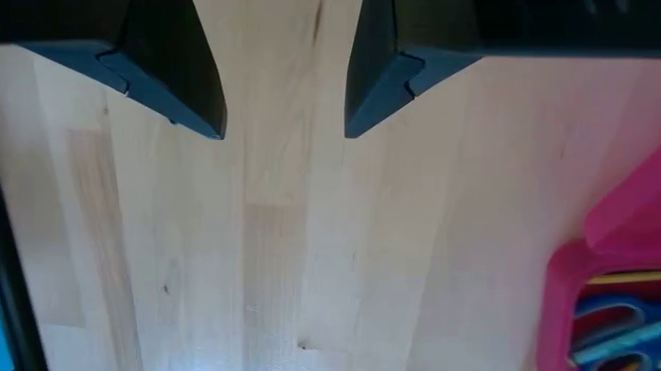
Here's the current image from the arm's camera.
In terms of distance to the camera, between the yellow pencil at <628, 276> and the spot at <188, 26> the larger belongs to the yellow pencil at <628, 276>.
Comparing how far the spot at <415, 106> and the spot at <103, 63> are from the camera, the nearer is the spot at <103, 63>.
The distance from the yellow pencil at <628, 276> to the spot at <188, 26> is 29.9 cm.
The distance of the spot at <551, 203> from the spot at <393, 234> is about 11.0 cm.
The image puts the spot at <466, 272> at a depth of 25.5 cm.
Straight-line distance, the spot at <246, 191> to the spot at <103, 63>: 19.1 cm.
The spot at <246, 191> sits 24.6 cm from the camera.
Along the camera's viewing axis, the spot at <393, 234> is 24.8 cm out.
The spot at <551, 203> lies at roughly 23.6 cm from the camera.
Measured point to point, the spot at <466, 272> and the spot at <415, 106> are 12.8 cm apart.
